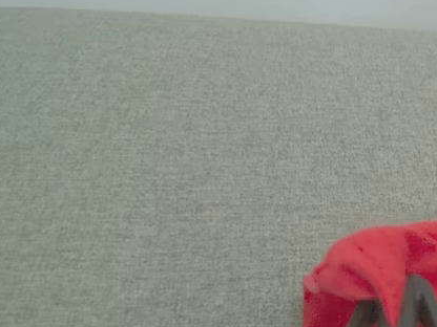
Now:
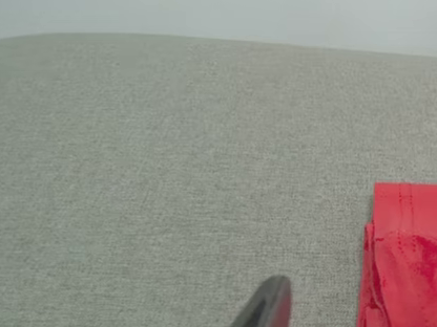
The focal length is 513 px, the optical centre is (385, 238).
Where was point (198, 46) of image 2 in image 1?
[65, 28]
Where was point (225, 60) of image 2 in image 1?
[100, 51]
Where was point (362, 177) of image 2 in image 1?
[290, 260]
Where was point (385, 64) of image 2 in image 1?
[326, 49]
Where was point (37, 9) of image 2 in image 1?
out of view
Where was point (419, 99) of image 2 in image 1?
[373, 107]
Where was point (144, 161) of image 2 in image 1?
out of view
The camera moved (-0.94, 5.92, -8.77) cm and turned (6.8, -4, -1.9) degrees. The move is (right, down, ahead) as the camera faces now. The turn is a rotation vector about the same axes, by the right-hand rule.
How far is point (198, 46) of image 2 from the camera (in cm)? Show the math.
In image 1: (65, 28)
Lens distortion: too large to triangulate
Estimated depth ~ 38.5 cm
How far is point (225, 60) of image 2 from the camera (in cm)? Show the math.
In image 1: (100, 51)
Lens distortion: too large to triangulate
Estimated depth ~ 36.4 cm
